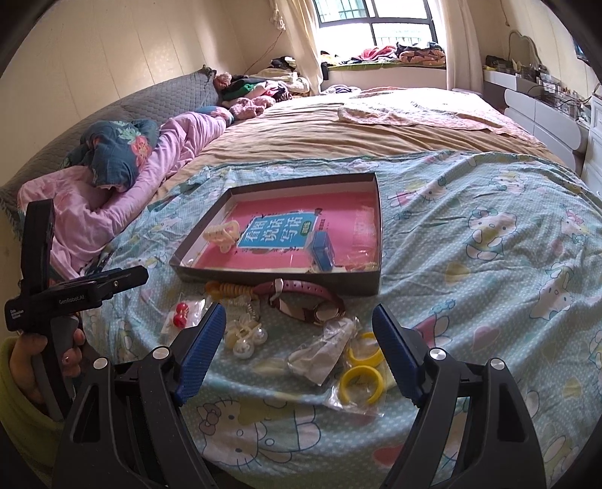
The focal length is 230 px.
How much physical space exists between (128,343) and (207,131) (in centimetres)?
112.3

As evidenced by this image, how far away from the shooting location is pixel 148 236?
1.617 feet

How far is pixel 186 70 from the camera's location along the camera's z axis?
1.575m

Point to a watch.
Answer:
(306, 301)

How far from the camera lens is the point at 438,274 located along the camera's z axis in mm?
229

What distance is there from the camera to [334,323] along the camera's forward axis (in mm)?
213

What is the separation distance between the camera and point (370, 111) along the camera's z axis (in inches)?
29.78

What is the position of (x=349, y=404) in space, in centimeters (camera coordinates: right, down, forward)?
(4.0, 12.6, 15.1)

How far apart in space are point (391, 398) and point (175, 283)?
13.41 inches

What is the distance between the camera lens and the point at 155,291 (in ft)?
1.069

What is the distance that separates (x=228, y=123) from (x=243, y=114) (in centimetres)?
14.1

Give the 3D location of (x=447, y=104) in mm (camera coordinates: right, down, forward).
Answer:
(746, -722, 814)

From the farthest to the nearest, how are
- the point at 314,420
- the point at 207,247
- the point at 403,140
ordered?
the point at 403,140 > the point at 207,247 > the point at 314,420

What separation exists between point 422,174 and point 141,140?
0.859 m

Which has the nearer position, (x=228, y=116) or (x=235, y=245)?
(x=235, y=245)

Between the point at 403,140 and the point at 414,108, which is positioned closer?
the point at 403,140

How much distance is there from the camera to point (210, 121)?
107.9cm

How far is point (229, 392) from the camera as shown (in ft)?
0.580
